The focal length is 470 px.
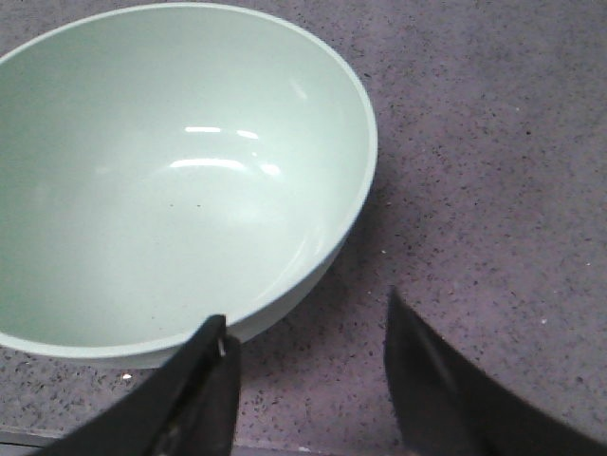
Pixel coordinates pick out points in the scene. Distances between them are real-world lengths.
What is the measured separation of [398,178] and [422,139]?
0.041m

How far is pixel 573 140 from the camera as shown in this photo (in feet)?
1.073

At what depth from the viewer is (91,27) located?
0.824 feet

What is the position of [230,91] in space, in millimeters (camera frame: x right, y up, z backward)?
(-42, 76, -285)

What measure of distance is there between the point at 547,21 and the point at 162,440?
45.7 cm

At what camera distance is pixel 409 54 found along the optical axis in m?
0.385

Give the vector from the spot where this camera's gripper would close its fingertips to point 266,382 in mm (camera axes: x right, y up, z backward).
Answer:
(-20, -52, -122)

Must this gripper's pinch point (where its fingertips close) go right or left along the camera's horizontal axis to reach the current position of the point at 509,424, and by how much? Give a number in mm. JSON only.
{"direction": "right", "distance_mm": 27}

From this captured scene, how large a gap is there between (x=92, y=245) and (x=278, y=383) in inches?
4.96

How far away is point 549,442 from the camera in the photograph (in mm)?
62

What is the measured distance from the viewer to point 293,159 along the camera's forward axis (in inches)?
10.90

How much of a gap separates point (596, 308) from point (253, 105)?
224 mm

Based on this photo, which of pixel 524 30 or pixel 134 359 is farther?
pixel 524 30

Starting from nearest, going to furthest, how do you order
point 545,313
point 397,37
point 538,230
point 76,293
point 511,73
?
point 76,293
point 545,313
point 538,230
point 511,73
point 397,37

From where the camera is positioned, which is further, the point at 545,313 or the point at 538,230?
the point at 538,230

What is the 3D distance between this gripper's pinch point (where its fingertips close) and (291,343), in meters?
0.137

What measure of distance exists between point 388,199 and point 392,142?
0.052 metres

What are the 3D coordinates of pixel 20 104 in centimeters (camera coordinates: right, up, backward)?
(-14.4, 5.8, -24.3)

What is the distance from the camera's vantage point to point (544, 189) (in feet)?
0.995

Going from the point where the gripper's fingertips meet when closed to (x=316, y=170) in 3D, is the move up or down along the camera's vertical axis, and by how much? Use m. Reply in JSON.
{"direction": "up", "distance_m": 0.058}

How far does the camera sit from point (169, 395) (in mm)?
77

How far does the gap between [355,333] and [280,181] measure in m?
0.099

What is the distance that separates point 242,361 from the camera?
0.244m

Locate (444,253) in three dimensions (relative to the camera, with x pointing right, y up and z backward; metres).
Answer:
(0.085, -0.021, -0.278)

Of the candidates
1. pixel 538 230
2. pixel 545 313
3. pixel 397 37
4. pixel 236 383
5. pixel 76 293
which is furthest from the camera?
pixel 397 37

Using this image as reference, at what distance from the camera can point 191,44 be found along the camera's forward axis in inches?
10.65
